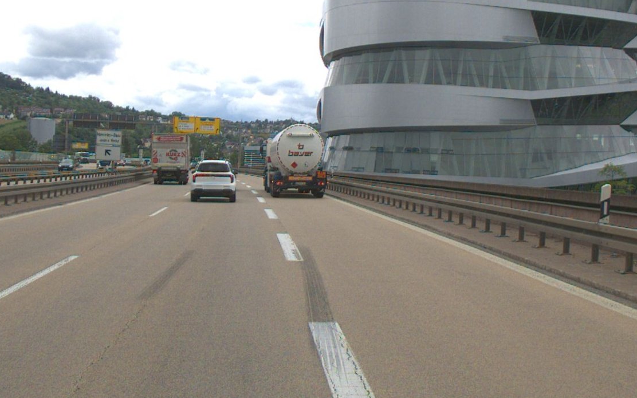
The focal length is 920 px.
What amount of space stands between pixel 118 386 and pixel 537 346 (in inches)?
149

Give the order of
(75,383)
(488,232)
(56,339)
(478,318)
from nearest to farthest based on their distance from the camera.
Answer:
(75,383) < (56,339) < (478,318) < (488,232)

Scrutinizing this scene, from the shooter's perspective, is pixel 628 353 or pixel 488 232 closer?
pixel 628 353

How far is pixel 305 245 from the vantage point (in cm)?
1801

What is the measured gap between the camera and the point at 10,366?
22.9 feet

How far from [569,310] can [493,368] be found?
3.46 m

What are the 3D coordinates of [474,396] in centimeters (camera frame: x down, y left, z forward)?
(130, -108, 654)

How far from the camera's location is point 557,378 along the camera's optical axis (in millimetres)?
7089

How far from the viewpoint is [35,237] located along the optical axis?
1859 cm

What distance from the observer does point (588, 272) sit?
13.6 metres

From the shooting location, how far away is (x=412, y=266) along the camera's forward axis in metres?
14.7

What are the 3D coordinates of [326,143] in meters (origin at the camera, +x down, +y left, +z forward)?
(-2.48, -0.38, 43.07)

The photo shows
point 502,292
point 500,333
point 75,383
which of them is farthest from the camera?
point 502,292

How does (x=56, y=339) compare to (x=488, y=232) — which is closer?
(x=56, y=339)

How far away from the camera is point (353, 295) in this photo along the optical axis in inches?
445

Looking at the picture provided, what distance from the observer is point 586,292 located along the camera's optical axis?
1201 centimetres

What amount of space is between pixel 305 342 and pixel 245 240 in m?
10.7

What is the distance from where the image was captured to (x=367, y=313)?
9.98 m

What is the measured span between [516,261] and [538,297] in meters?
4.20

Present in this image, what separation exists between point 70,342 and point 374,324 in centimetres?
300

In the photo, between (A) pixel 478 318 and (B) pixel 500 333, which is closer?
(B) pixel 500 333

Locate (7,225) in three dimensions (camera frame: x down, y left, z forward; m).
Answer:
(0.62, 7.47, 21.87)

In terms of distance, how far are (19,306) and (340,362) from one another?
4214mm
